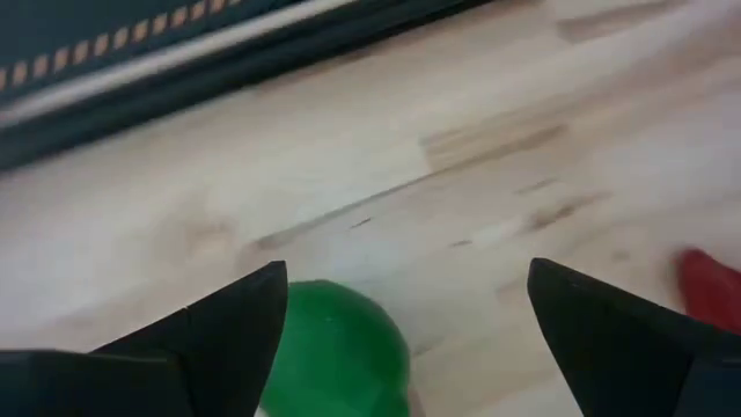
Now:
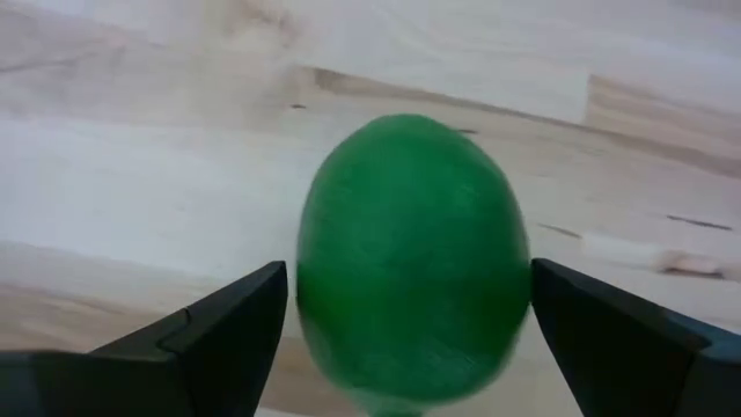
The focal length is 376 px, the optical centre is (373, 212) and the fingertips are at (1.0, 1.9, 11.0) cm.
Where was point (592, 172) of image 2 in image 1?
[454, 196]
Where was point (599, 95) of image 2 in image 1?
[430, 148]
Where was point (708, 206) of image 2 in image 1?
[535, 172]
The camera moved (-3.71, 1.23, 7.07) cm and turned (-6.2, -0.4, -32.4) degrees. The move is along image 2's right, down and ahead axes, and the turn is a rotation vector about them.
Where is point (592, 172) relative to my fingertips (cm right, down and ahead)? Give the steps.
In image 1: (454, 196)
Lens distortion: small
With the camera's turn undone = (454, 196) rotated by (6.2, 0.4, 32.4) degrees = (464, 204)
Parallax in x = 464 - 592 = -128 px
Pixels from centre = 464 - 373 = 91 px
Depth = (focal length · move right - pixels from centre · move ahead) / parallax = (376 · (-3.71) - 91 · 7.07) / (-128) = (-1394.96 - 643.37) / (-128) = -2038.33 / (-128) = 15.9 cm
Right of the camera = (x - centre x) · depth / focal length = (592 - 373) · 15.9 / 376 = 9.3 cm
Down from the camera = (y - centre y) · depth / focal length = (172 - 212) · 15.9 / 376 = -1.7 cm
From the fingertips = (right, down, depth) - fingertips = (9.3, -1.7, 15.9) - (1.0, 1.9, 11.0) = (8.3, -3.6, 4.9) cm
Between the fingers? no
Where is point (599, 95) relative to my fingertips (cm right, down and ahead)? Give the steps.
In image 1: (430, 148)
Lens distortion: small
With the camera's turn undone = (430, 148) rotated by (6.2, 0.4, 32.4) degrees = (471, 150)
Parallax in x = 471 - 599 = -128 px
Pixels from centre = 471 - 373 = 98 px
Depth = (focal length · move right - pixels from centre · move ahead) / parallax = (376 · (-3.71) - 98 · 7.07) / (-128) = (-1394.96 - 692.86) / (-128) = -2087.82 / (-128) = 16.3 cm
Right of the camera = (x - centre x) · depth / focal length = (599 - 373) · 16.3 / 376 = 9.8 cm
Down from the camera = (y - centre y) · depth / focal length = (95 - 212) · 16.3 / 376 = -5.1 cm
From the fingertips = (right, down, depth) - fingertips = (9.8, -5.1, 16.3) - (1.0, 1.9, 11.0) = (8.8, -7.0, 5.3) cm
Between the fingers? no
